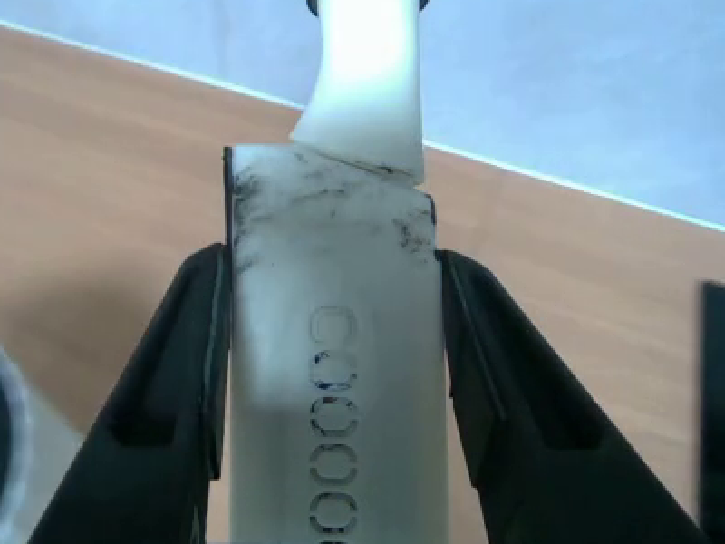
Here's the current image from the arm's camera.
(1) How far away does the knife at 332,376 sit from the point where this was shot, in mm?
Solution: 115 millimeters
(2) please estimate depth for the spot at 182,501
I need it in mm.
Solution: 71 millimeters
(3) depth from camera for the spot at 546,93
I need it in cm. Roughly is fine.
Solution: 55 centimeters
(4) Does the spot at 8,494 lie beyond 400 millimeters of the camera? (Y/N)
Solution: N
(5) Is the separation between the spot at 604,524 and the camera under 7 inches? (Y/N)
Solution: Y
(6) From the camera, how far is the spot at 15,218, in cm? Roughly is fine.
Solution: 53 centimeters
